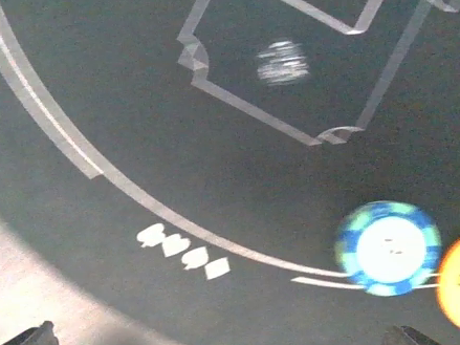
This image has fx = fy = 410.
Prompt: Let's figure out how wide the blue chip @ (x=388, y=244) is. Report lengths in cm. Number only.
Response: 4.3

